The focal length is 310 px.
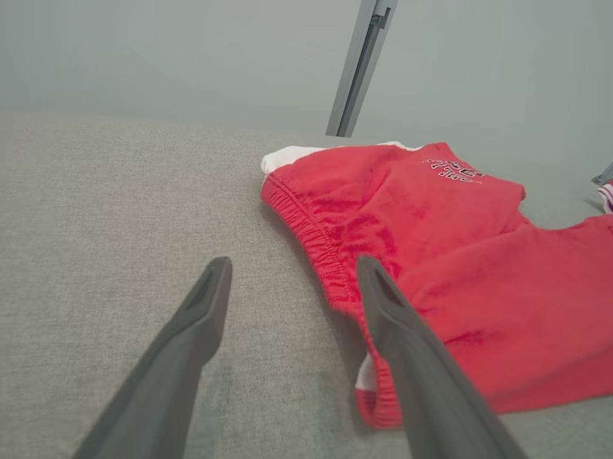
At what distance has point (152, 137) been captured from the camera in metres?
0.292

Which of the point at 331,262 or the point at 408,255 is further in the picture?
the point at 408,255

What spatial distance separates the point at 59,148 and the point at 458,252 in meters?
0.311

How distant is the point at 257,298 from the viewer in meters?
0.168

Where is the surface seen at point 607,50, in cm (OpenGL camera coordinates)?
(71.9, 43.1, -74.0)

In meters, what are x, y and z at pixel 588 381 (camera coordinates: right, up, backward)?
(0.165, -0.089, -0.176)

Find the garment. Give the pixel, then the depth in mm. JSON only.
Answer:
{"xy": [465, 254], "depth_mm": 202}

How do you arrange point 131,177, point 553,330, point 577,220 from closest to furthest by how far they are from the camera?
point 553,330
point 131,177
point 577,220

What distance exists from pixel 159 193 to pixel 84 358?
0.123 m

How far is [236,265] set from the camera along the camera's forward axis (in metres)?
0.182

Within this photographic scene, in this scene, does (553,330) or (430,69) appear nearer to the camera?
(553,330)

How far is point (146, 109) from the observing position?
0.575 metres

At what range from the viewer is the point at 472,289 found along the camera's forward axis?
191mm

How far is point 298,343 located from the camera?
154 mm

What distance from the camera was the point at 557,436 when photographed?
0.151m

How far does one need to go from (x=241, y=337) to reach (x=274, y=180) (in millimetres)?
105

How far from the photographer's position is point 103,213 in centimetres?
19.3

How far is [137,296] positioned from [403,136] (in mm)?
744
